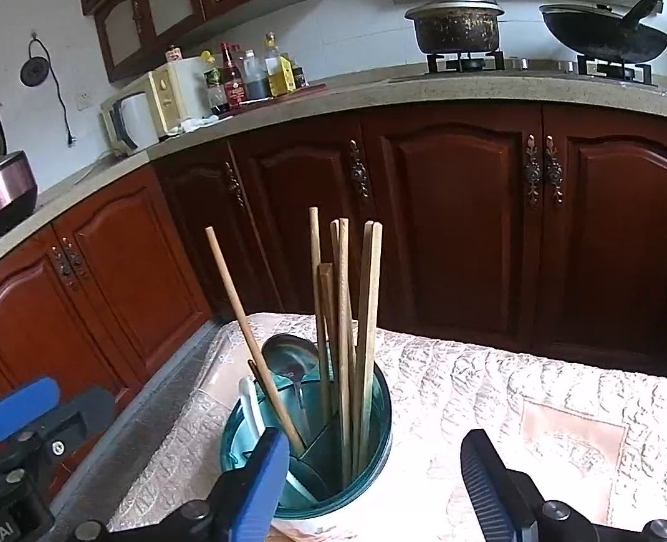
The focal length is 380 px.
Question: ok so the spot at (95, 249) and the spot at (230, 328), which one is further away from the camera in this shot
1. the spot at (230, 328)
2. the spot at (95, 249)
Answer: 2. the spot at (95, 249)

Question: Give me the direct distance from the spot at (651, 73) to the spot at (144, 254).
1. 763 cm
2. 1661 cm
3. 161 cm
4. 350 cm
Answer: 3. 161 cm

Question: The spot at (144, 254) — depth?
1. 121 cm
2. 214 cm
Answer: 1. 121 cm

